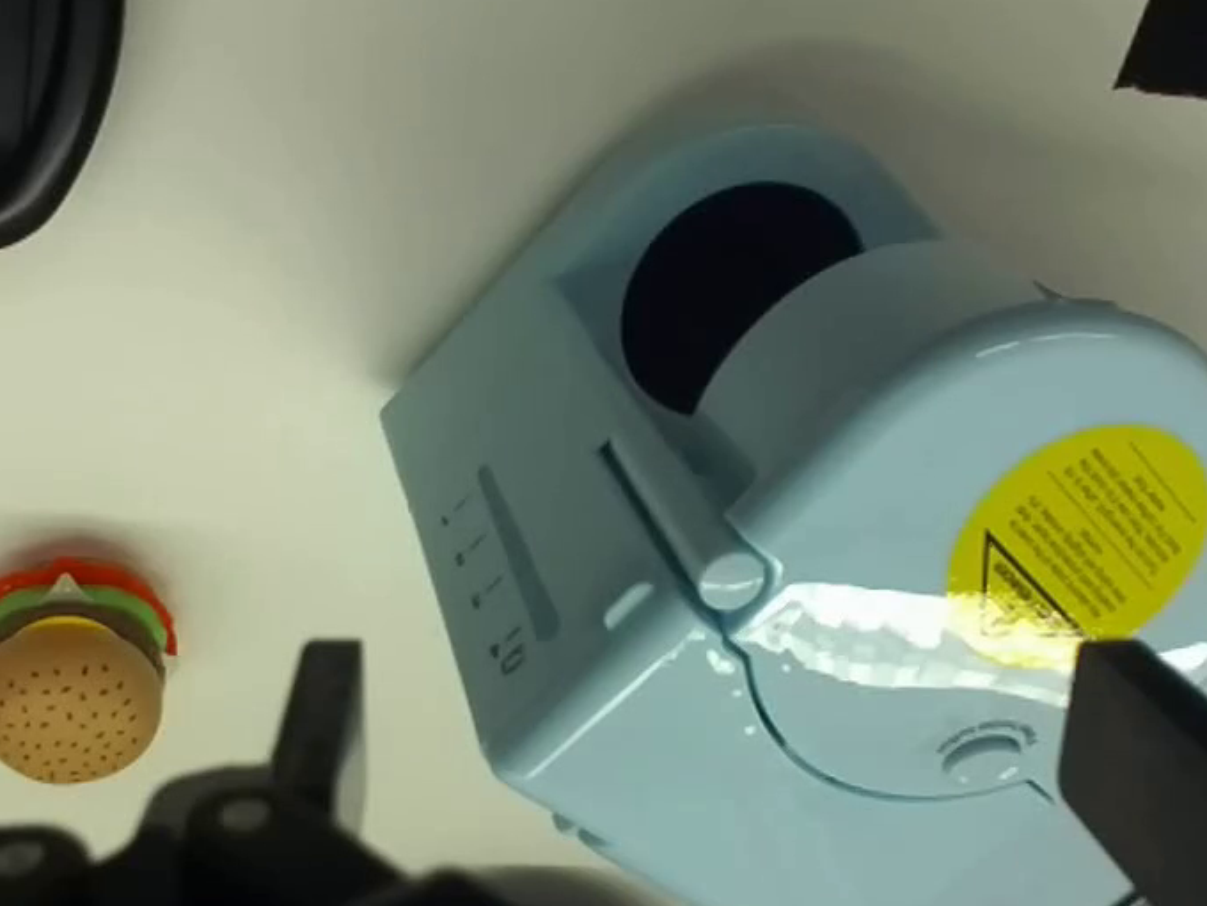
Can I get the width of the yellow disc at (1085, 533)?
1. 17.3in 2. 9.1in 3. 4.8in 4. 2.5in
4. 2.5in

